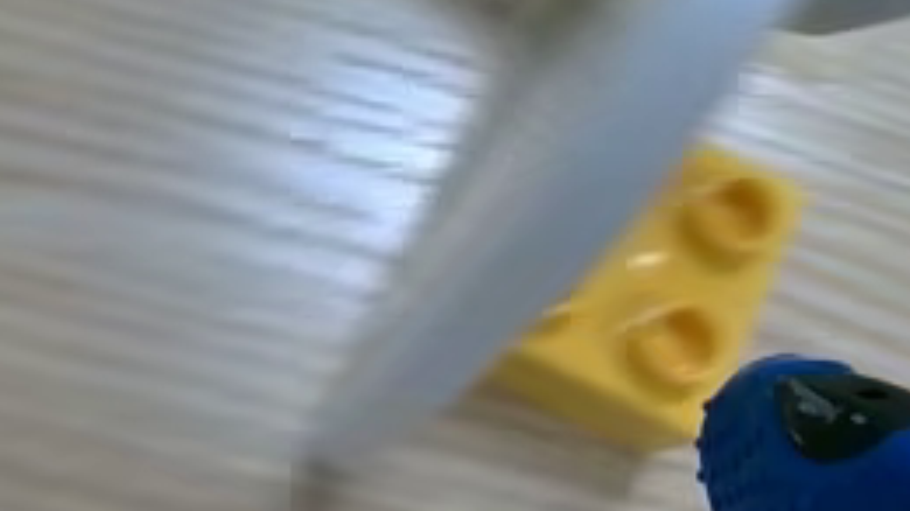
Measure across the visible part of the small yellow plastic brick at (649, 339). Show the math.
True size ≈ 3.8 cm
Edges: (572, 424), (792, 185)
Apparent size = √((792 − 572)² + (424 − 185)²) = 325 px
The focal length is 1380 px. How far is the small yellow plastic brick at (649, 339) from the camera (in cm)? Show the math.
Depth = focal length × true size ÷ apparent size = 1380 × 3.8 ÷ 325 = 16.1 cm
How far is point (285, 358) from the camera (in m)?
0.169
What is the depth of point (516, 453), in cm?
16.9
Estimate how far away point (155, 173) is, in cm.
17.2
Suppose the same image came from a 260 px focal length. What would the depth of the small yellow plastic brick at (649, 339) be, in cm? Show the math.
Depth = focal length × true size ÷ apparent size = 260 × 3.8 ÷ 325 = 3.0 cm
